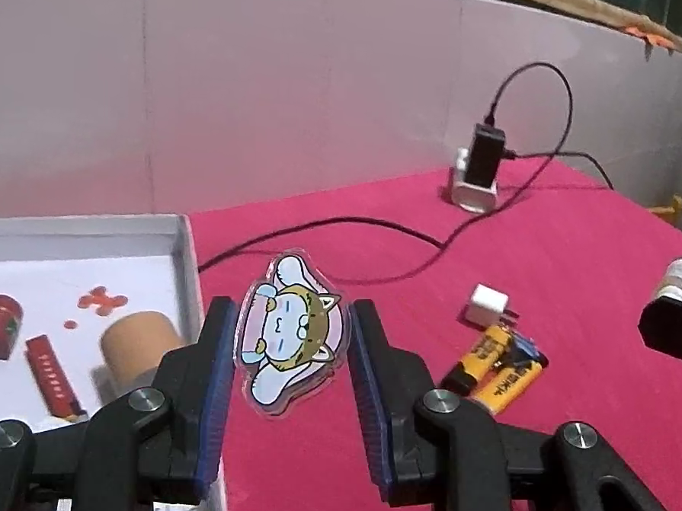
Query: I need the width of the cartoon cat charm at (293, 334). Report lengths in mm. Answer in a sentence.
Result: That'd be about 29 millimetres.
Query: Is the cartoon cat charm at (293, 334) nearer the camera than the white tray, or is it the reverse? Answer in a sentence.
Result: The cartoon cat charm is in front.
